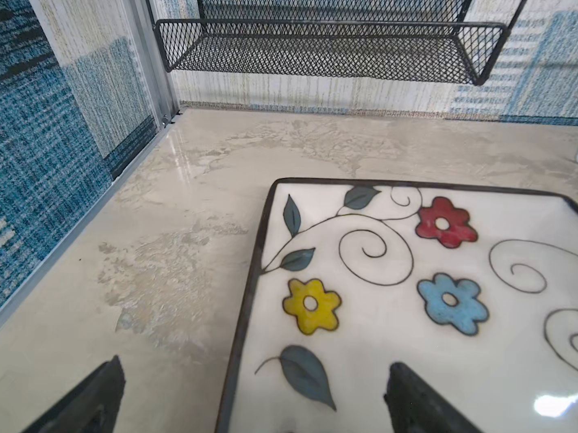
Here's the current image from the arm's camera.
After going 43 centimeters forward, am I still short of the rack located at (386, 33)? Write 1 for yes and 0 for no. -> 0
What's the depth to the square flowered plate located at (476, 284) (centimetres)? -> 16 centimeters
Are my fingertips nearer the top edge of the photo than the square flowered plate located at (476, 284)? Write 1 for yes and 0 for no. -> 0
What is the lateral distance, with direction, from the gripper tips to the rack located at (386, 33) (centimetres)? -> Right 17 centimeters
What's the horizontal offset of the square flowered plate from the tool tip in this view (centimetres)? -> Right 13 centimeters
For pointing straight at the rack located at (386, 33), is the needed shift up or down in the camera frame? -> Up
